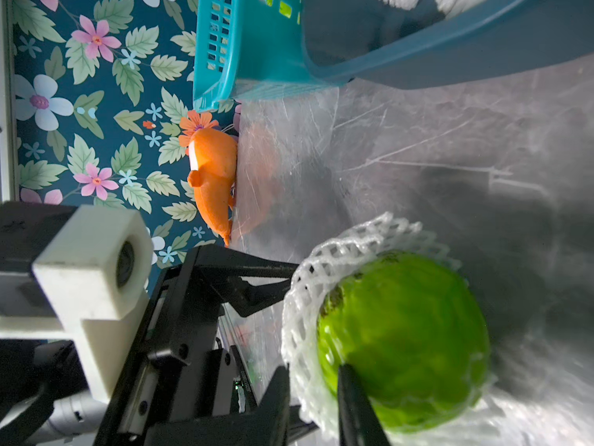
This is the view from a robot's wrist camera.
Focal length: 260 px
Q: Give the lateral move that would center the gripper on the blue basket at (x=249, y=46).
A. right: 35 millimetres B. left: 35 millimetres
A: B.
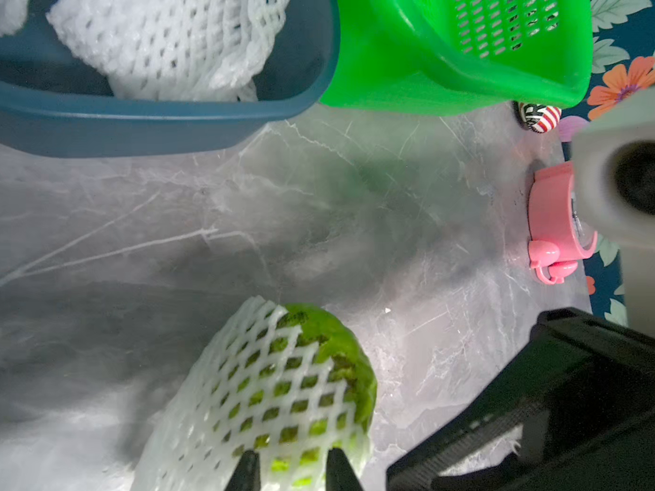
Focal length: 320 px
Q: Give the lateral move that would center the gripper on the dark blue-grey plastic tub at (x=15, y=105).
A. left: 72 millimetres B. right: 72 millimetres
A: A.
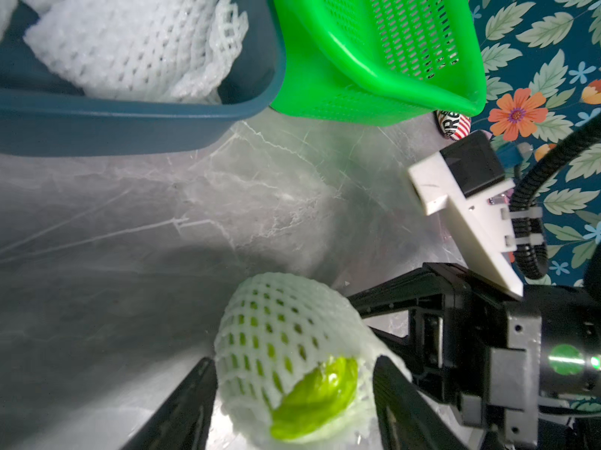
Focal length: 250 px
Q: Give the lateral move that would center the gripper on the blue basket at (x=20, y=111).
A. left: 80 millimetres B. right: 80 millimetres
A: A.
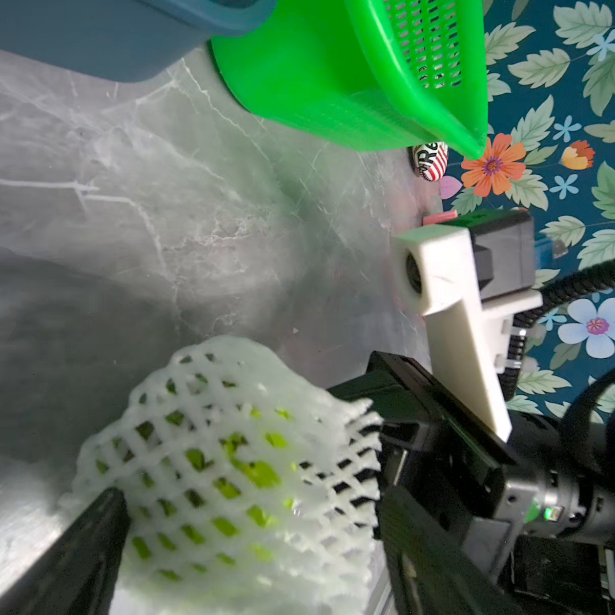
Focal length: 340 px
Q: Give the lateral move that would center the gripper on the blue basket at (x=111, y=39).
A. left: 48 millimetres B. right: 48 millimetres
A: A.
